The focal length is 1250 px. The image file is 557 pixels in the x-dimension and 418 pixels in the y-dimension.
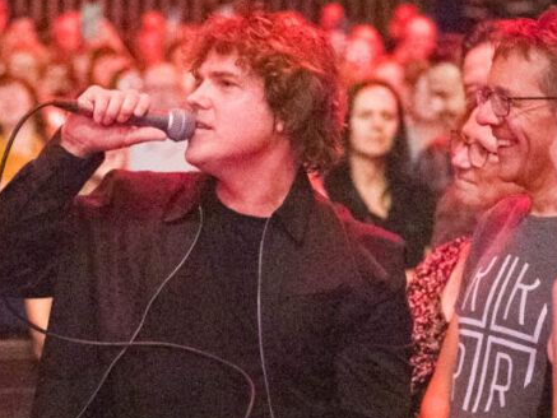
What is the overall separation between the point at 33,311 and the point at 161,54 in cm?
447

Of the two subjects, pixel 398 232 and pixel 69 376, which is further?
pixel 398 232

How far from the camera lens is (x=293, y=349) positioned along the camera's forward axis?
2197 mm

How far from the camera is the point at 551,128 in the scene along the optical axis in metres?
2.34

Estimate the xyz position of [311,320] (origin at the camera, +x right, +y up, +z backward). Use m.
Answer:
(0.06, -0.20, -2.21)

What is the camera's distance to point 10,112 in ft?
17.5

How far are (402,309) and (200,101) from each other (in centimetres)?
52

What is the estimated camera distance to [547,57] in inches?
91.9

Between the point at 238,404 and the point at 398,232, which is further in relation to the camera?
the point at 398,232

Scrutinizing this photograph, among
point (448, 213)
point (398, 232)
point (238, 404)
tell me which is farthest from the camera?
point (398, 232)

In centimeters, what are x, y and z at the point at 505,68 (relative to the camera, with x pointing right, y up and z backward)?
(42, 26, -237)

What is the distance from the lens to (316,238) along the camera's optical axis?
7.43 ft

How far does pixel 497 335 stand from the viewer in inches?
87.1

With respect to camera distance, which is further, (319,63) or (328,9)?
(328,9)

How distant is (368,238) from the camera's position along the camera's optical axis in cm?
232

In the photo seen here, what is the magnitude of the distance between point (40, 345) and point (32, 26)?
20.3 feet

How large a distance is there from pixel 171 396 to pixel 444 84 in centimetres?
329

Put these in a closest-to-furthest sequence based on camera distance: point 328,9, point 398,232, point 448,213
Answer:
point 448,213, point 398,232, point 328,9

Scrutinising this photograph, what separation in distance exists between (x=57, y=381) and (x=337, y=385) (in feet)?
1.63

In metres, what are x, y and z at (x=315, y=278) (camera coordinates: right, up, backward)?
(0.07, -0.12, -2.22)

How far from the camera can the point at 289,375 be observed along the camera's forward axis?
220 cm

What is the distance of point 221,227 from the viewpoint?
2270 mm

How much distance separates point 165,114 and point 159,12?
10212 millimetres
